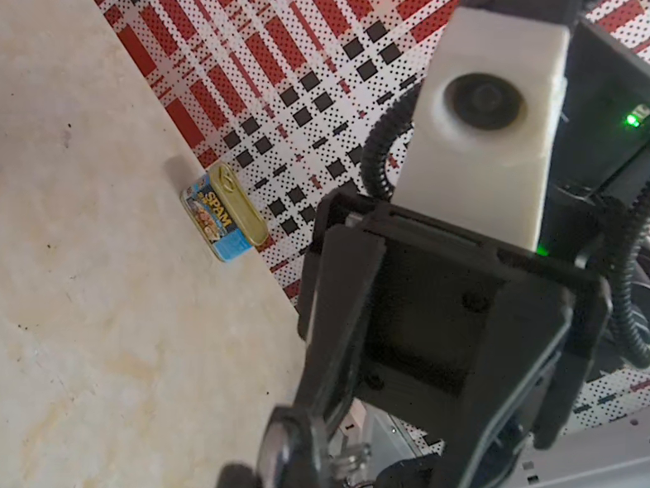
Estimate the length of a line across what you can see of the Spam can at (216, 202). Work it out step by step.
Actual size ≈ 9.2 cm
Endpoints: (201, 177), (246, 250)
Apparent size = √((246 − 201)² + (250 − 177)²) = 86 px
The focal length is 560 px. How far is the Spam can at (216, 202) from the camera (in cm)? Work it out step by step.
Depth = focal length × actual size / apparent size = 560 × 9.2 / 86 = 59.9 cm
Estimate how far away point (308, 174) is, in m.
0.759
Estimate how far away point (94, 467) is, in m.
0.386
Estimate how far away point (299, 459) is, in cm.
9.2
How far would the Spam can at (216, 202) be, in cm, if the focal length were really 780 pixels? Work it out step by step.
Depth = focal length × actual size / apparent size = 780 × 9.2 / 86 = 83.4 cm
